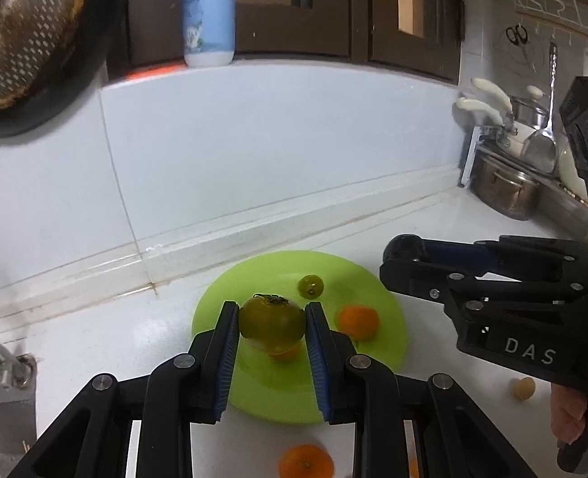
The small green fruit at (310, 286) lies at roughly 30 cm from the camera.
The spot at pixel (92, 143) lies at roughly 21 cm from the camera.
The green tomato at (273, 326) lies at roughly 11 cm from the camera.
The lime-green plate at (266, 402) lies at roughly 20 cm from the camera.
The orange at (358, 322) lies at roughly 25 cm from the camera.
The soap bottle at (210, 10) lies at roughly 20 cm from the camera.
